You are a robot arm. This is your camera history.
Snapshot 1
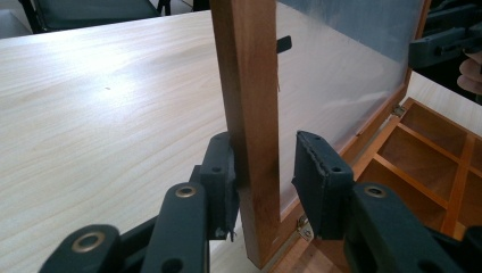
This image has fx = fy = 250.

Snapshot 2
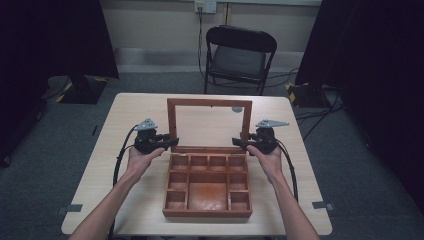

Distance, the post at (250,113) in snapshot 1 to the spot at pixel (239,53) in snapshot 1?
17 mm.
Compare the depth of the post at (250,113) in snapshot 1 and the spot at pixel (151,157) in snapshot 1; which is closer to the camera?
The post at (250,113) in snapshot 1.
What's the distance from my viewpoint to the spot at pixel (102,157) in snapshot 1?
200 mm.
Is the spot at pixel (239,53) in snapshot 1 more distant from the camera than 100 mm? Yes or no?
No.
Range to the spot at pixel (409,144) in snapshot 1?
227 mm.
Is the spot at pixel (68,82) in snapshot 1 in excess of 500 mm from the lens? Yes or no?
No.
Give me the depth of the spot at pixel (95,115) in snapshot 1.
229 mm.
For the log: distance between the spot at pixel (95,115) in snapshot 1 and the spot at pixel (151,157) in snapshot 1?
73 mm.
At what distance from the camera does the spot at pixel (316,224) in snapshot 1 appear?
77 mm.
